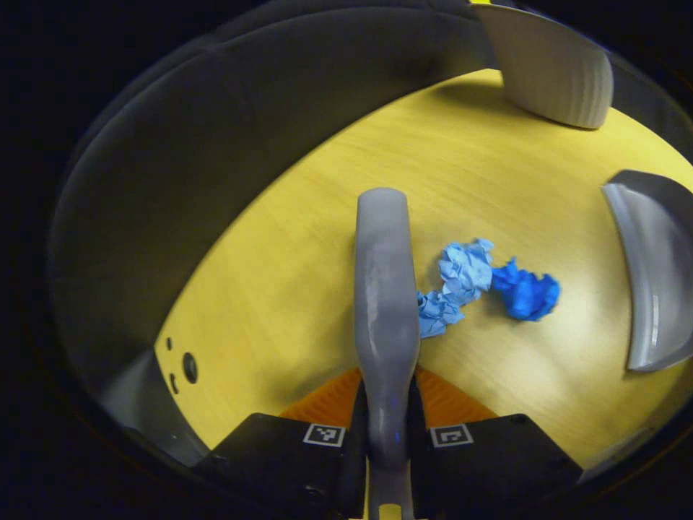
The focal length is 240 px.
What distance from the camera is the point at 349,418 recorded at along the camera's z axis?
78mm

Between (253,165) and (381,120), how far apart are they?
0.673ft

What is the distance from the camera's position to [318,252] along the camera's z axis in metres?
0.222

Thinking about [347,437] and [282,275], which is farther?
[282,275]

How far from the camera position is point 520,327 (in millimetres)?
120

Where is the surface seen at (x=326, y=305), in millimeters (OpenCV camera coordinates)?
(-18, 44, 193)

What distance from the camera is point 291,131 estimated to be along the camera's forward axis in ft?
0.911

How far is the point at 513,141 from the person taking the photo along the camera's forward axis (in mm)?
185

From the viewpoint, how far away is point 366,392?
101mm

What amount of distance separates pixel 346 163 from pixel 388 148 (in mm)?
56

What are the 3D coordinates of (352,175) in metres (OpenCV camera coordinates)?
(0.004, -0.111, 0.254)

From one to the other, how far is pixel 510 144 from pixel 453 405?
29.0cm

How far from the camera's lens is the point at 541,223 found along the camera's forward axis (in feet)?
0.461

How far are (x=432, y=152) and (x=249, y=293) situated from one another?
0.272 metres

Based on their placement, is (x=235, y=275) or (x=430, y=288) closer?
(x=430, y=288)

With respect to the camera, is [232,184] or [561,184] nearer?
[561,184]

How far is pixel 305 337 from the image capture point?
188 millimetres
